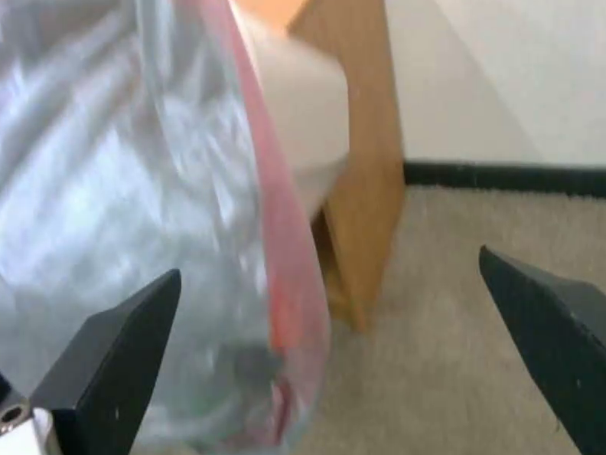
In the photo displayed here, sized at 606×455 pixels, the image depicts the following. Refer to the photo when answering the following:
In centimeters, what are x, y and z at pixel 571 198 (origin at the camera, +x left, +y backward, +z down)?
(-53.1, -72.8, -4.3)

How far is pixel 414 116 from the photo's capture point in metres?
0.822

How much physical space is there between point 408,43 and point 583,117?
13.20 inches

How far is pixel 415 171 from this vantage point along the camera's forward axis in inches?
34.41

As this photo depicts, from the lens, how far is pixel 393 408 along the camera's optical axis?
24.85 inches

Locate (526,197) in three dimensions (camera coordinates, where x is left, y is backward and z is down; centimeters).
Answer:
(-46.2, -76.6, -4.7)

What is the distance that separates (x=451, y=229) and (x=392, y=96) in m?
0.247

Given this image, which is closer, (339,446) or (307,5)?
(307,5)

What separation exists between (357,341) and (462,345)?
0.188 meters

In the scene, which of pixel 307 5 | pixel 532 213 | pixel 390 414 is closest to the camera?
pixel 307 5

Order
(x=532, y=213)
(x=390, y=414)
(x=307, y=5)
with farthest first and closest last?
(x=532, y=213)
(x=390, y=414)
(x=307, y=5)

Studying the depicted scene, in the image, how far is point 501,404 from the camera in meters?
0.578

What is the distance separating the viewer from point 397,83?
0.792 m

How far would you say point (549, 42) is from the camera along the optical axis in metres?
0.626

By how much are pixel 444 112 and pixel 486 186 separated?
6.03 inches

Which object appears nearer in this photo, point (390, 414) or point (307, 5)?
point (307, 5)

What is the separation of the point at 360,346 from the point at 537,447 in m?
0.299

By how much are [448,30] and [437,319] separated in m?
0.401

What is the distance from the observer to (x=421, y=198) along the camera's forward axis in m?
0.859

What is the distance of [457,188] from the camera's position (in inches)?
33.08

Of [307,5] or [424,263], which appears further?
[424,263]

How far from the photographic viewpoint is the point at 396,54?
29.66 inches

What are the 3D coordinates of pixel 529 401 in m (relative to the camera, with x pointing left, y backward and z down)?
(-0.351, -0.569, 0.203)
